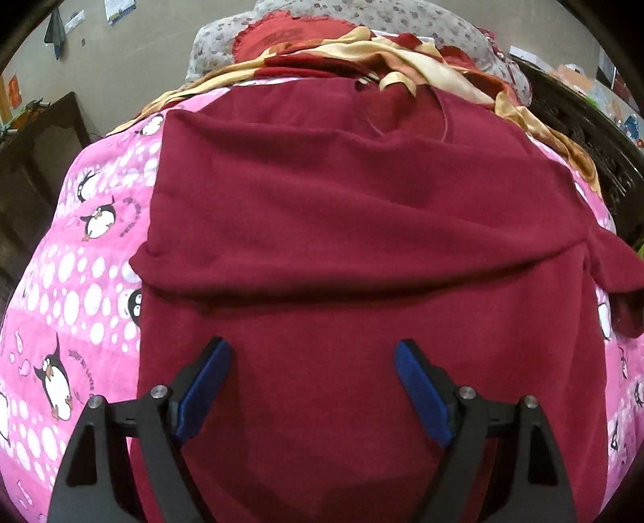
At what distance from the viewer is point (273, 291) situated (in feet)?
0.386

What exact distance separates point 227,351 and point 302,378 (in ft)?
0.120

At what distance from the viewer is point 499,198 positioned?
13.6 centimetres

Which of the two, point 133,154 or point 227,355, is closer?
point 227,355

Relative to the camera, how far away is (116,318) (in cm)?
11.9

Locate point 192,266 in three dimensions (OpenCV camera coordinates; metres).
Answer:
(-0.062, -0.004, 0.118)

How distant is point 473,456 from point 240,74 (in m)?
0.358

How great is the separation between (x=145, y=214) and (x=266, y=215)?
0.109 metres

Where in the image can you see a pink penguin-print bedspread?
(72, 305)

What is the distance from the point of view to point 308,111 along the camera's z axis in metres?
0.165

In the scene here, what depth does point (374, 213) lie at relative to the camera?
5.23 inches

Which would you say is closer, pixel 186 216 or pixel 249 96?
pixel 186 216

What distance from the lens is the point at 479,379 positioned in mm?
97

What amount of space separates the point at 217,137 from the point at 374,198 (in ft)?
0.387

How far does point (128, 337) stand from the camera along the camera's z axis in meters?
0.114

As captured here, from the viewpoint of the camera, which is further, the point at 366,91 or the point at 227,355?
the point at 366,91

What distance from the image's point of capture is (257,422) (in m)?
0.095

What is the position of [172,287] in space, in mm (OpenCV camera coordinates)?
(-73, 7, 115)
